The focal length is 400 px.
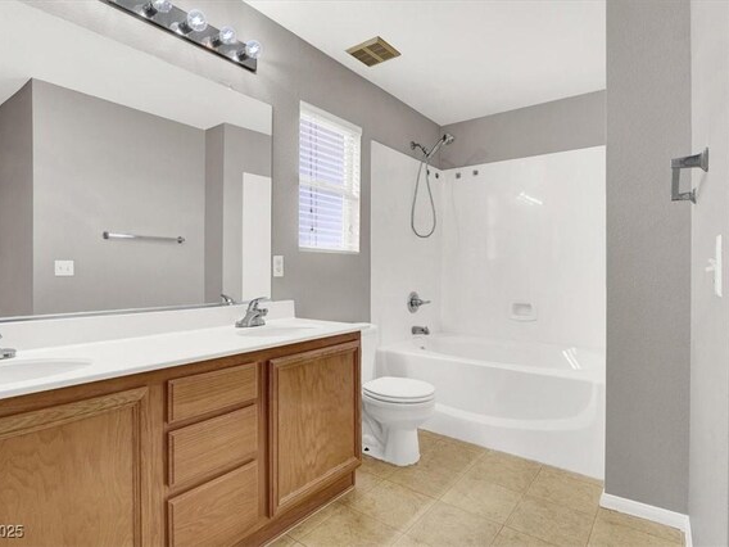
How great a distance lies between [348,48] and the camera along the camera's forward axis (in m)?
2.49

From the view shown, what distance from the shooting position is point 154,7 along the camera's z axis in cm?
170

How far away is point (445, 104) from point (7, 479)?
11.3ft

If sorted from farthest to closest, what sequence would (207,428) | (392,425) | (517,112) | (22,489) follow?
1. (517,112)
2. (392,425)
3. (207,428)
4. (22,489)

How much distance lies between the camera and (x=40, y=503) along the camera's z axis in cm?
97

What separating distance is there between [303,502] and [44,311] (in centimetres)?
129

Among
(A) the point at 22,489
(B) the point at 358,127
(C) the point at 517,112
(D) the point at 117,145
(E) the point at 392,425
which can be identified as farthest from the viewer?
(C) the point at 517,112

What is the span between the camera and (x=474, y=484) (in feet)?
6.76

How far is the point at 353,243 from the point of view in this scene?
2.86 metres

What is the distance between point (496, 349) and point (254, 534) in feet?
8.00

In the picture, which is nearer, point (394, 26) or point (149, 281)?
point (149, 281)

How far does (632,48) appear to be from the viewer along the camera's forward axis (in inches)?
68.5

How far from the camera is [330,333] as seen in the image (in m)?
1.81

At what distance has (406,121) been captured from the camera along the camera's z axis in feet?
11.0

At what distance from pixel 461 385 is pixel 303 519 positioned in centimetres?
128

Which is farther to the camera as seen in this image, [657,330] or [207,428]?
[657,330]

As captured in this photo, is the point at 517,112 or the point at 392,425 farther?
the point at 517,112

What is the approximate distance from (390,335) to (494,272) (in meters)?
1.14

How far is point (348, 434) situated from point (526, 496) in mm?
927

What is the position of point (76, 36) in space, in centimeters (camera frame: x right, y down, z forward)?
(-110, -90, 151)

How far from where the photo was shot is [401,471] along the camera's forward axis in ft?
7.21

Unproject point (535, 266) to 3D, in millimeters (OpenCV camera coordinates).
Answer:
(1430, -58, 3335)

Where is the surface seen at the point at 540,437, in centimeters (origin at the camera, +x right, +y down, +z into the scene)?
(102, 94, 230)
